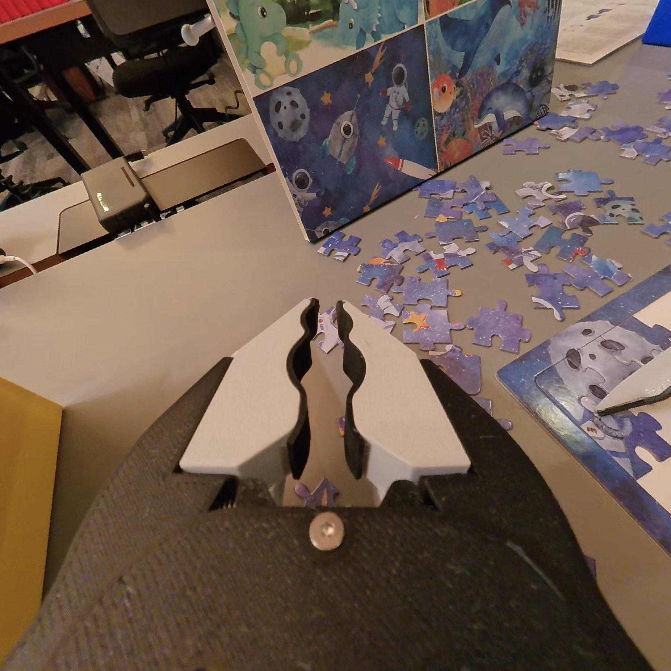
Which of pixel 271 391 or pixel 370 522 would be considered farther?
pixel 271 391

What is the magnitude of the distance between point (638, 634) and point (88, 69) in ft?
14.560

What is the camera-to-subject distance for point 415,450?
0.069 m

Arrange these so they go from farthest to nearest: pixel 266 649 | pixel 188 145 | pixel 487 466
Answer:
pixel 188 145 > pixel 487 466 > pixel 266 649

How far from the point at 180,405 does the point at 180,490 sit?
0.082 feet

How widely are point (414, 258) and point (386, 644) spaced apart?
0.235 meters

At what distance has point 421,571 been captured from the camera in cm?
4.6

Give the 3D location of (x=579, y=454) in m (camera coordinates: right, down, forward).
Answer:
(0.127, 0.062, 0.154)

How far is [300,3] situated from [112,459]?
319 millimetres

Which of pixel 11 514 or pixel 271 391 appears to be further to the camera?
pixel 11 514

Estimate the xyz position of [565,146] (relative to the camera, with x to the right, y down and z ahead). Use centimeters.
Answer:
(22.6, -18.7, 28.7)

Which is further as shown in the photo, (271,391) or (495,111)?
(495,111)

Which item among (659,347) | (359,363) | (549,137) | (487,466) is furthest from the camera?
(549,137)

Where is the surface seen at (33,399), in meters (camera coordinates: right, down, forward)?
(-0.200, 0.042, 0.191)

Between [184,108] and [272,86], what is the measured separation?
2049mm

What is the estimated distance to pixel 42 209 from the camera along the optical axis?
1.235ft

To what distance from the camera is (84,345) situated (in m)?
0.244

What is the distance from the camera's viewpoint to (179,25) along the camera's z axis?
0.188m

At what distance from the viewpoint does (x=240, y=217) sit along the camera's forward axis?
30.5cm

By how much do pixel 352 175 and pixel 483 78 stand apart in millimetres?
153

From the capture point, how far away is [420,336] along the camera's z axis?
203 millimetres

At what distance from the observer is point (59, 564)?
162mm

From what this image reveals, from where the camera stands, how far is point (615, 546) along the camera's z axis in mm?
134
